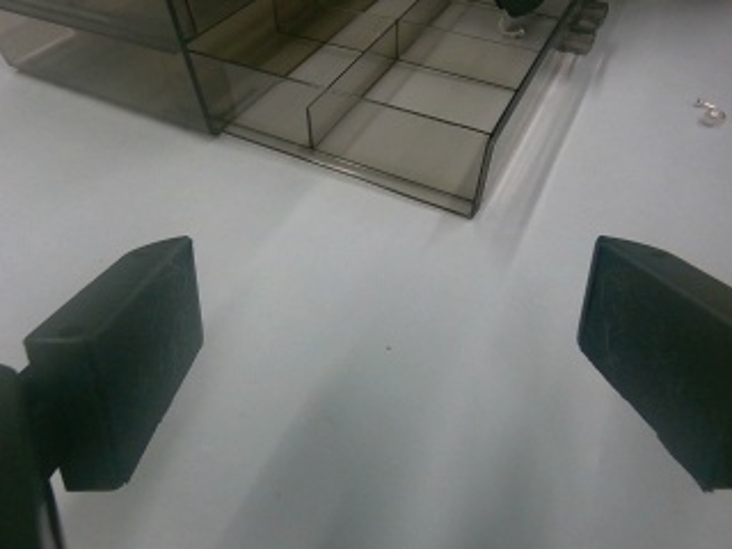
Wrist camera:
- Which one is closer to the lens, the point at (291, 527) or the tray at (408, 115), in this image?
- the point at (291, 527)
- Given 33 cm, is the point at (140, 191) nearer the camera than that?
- yes
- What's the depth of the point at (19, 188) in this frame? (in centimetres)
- 18.2 cm
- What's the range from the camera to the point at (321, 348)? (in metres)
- 0.133 m
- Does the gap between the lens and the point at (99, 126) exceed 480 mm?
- no
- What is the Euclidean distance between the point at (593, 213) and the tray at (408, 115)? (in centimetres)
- 6.8 cm
